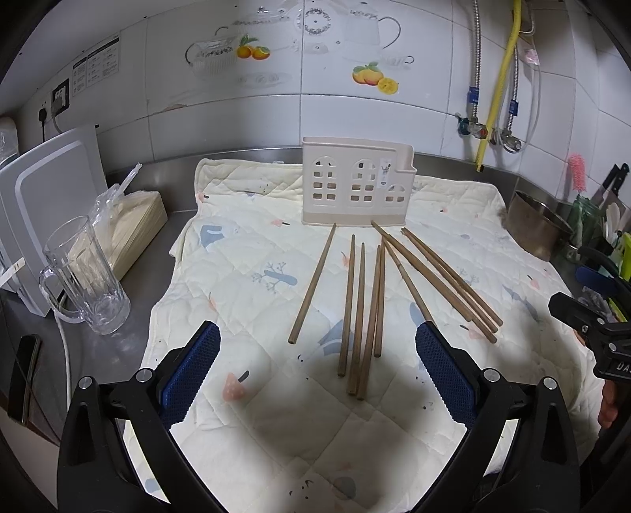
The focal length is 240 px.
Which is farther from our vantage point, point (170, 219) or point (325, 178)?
point (170, 219)

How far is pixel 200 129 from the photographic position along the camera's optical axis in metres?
0.405

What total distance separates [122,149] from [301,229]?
46.7cm

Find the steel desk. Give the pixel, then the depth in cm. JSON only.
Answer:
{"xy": [166, 245], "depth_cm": 37.3}

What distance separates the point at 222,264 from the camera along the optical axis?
1.055 feet

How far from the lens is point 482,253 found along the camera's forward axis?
369 mm

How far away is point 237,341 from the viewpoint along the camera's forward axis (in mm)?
227

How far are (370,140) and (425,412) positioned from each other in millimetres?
406

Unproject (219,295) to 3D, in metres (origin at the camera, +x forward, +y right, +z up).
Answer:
(0.276, -0.120, -0.049)

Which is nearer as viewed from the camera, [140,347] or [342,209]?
[140,347]

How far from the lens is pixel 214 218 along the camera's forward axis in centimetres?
40.2

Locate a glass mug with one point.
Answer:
(84,276)

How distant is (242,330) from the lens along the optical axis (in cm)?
23.9

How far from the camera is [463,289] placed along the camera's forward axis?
29.5 centimetres

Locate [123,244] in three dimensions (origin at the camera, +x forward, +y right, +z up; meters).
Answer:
(0.293, -0.308, 0.017)

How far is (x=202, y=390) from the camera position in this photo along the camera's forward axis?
7.02 inches

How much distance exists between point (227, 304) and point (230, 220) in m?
0.188

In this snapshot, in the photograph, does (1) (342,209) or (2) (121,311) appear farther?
(1) (342,209)

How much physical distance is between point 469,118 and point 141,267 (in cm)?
72.3
